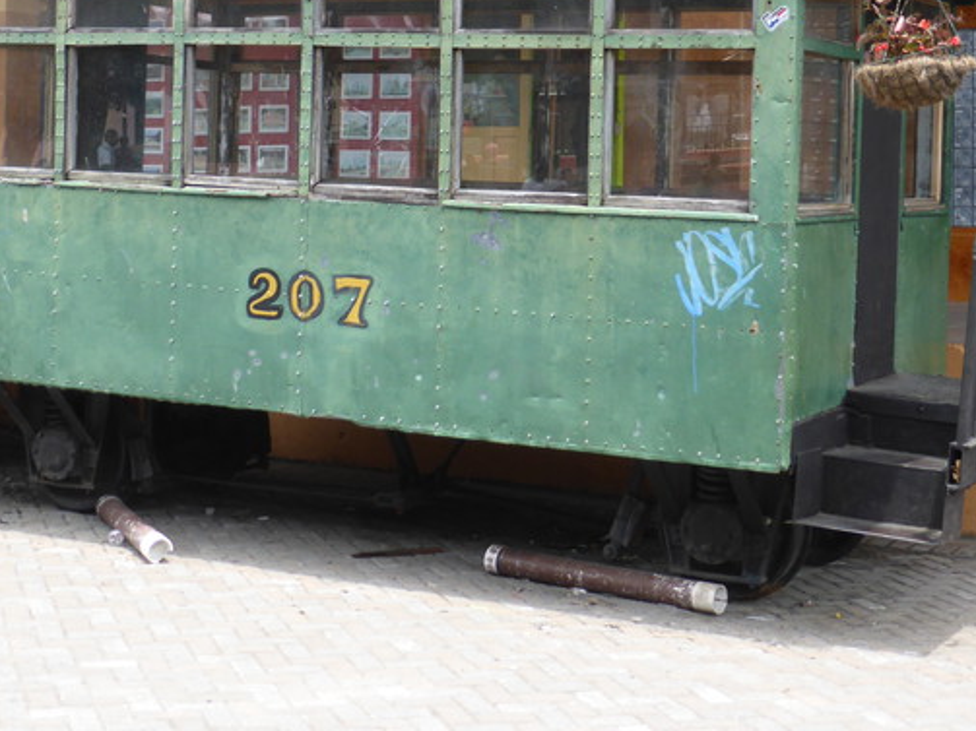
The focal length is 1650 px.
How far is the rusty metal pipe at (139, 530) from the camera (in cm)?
703.7
